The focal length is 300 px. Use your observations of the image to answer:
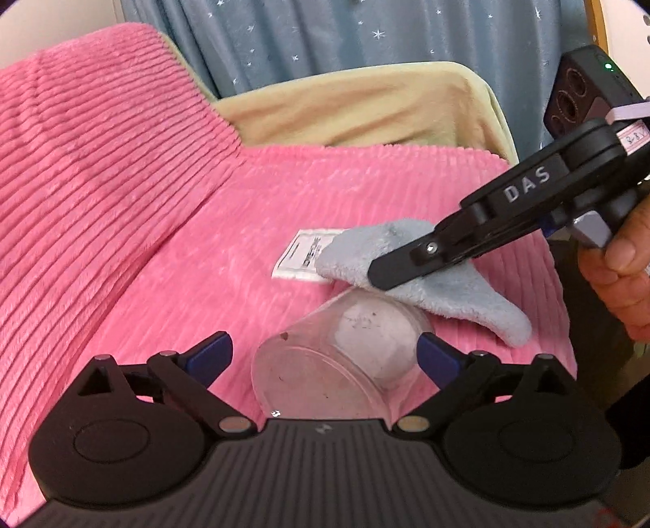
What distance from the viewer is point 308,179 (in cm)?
46.8

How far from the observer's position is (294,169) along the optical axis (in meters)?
0.514

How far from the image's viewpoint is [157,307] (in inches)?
12.26

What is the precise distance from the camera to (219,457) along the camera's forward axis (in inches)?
1.88

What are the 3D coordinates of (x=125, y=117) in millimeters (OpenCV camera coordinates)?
(-340, -252, 360)

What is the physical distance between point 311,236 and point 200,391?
0.915 ft

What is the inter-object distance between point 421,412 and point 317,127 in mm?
612

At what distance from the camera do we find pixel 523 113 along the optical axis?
534 millimetres

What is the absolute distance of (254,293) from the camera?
290mm

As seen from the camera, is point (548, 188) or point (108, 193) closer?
point (548, 188)

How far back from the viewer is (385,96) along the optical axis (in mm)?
477

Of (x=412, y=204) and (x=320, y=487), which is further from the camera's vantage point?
(x=412, y=204)

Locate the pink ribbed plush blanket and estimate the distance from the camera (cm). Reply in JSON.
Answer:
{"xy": [121, 202], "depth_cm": 35.1}

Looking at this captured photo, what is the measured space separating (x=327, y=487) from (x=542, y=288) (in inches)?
11.03

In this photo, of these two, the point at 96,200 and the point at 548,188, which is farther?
the point at 96,200

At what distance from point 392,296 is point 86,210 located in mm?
402

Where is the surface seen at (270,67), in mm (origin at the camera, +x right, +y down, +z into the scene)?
(-154, -526, 635)

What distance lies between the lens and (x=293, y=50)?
586 millimetres
